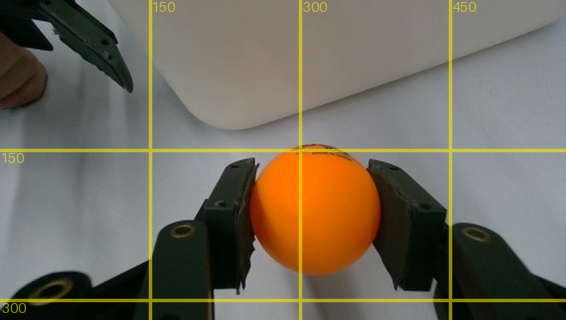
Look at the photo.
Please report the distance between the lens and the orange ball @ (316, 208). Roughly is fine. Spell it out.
seven centimetres

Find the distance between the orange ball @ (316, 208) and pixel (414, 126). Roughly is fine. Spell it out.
twelve centimetres

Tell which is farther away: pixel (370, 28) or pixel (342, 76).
pixel (342, 76)

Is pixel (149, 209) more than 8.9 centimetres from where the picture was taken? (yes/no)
yes

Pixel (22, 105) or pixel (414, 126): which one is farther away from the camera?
pixel (22, 105)

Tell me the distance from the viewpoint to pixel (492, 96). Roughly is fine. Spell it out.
sixteen centimetres

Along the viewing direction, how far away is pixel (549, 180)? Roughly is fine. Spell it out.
fourteen centimetres

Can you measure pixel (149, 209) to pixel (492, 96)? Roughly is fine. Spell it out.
twenty centimetres

